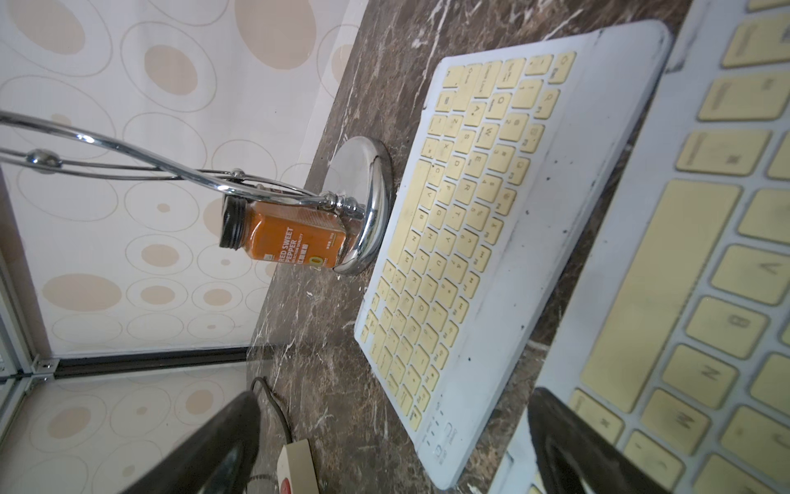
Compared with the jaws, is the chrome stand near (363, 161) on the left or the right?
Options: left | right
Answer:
left
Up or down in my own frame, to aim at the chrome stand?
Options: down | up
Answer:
up
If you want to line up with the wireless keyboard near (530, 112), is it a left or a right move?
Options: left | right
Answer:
right
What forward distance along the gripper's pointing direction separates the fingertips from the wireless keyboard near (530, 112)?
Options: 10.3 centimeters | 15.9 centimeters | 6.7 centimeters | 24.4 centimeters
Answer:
10.3 centimeters
